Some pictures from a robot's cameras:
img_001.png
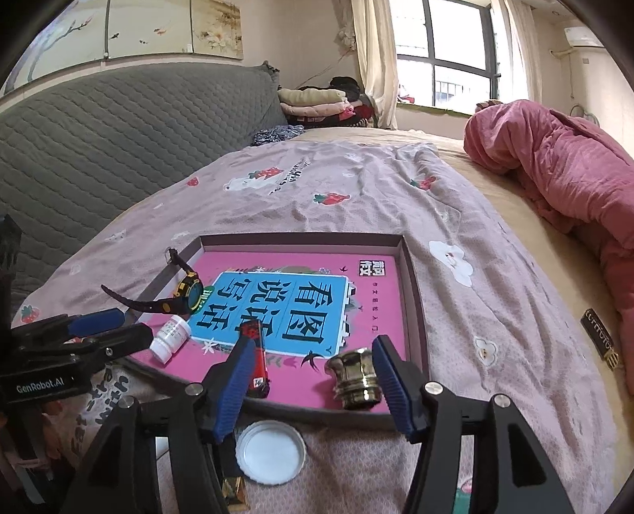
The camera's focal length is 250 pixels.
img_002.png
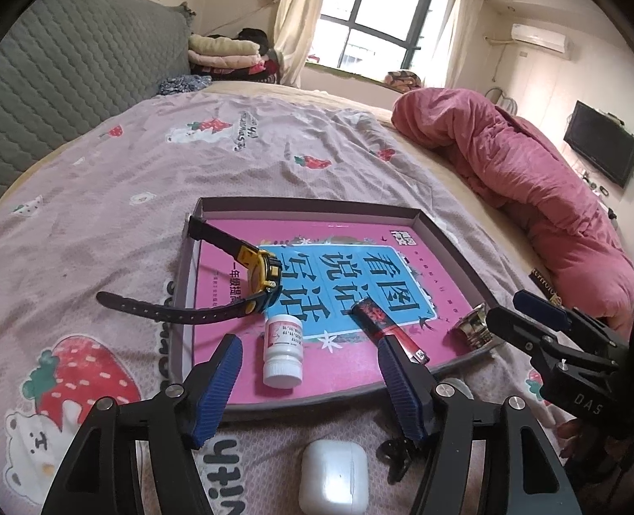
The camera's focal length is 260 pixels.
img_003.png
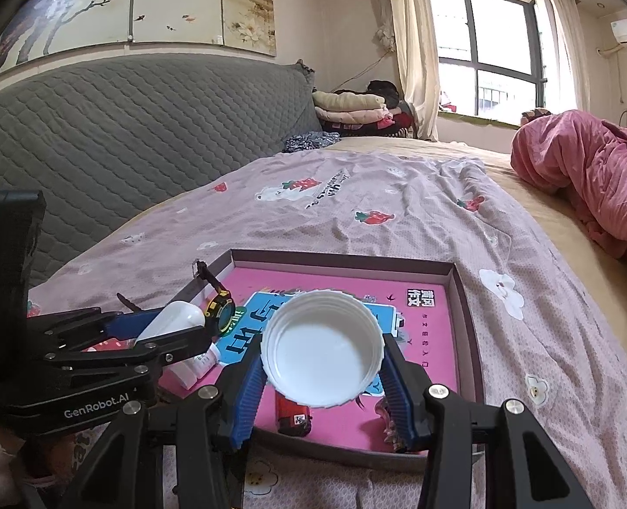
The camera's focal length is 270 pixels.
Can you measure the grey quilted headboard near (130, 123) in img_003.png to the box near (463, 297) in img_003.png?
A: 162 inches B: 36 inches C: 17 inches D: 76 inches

B

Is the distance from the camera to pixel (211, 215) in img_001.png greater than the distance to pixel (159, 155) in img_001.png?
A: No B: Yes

A

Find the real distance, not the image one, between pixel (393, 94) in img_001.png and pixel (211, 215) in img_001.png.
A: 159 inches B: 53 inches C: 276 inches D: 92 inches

D

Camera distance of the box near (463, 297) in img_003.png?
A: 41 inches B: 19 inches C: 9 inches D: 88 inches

C

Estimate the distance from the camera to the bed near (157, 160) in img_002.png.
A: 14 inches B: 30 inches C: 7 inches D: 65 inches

A

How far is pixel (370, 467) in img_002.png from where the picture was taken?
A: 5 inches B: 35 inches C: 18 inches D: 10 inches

A

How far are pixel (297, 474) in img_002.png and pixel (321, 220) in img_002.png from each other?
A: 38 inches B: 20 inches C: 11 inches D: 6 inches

C

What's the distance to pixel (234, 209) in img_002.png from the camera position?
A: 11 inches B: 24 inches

A

